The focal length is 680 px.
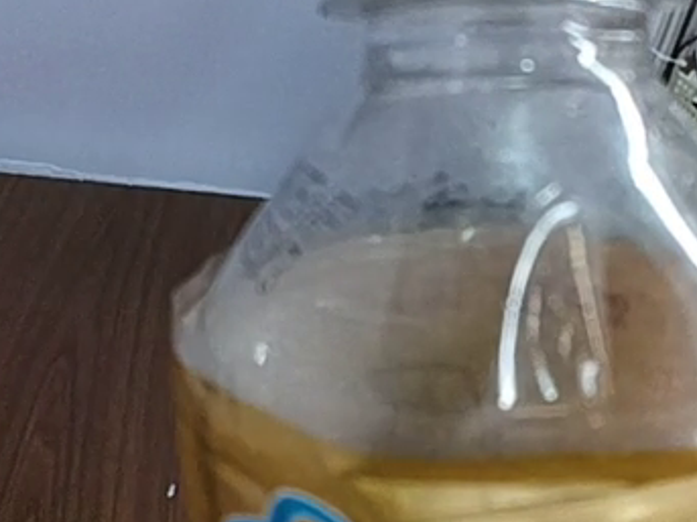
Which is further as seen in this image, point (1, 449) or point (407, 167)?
point (1, 449)

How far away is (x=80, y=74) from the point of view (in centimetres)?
67.3

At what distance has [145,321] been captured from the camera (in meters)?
0.54

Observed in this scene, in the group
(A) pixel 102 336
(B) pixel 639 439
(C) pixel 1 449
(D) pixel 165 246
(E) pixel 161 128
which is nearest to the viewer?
(B) pixel 639 439

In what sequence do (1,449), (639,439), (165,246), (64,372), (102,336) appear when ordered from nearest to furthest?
(639,439) → (1,449) → (64,372) → (102,336) → (165,246)

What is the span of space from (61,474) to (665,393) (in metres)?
0.44

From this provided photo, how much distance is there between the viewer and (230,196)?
0.72 m

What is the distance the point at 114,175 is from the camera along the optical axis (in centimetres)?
74.2

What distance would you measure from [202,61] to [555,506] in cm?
68.4

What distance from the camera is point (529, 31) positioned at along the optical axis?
0.06 meters

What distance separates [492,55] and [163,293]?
542mm

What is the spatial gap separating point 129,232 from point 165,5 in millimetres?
226

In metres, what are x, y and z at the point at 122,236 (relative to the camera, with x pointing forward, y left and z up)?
(0.626, 0.214, 0.021)

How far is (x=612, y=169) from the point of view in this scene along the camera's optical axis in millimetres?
57

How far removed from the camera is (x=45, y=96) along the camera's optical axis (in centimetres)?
68.3

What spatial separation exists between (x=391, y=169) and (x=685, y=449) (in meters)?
0.04

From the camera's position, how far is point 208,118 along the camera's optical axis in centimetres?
71.0

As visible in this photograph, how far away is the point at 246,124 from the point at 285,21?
120mm

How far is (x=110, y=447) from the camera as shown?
0.44m

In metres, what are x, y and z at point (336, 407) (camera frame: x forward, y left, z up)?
(0.056, 0.001, -0.012)

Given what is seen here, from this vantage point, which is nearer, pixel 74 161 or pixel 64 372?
pixel 64 372

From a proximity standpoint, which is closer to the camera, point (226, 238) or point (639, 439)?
point (639, 439)

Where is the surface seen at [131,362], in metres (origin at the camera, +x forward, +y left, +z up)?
(0.504, 0.167, -0.077)
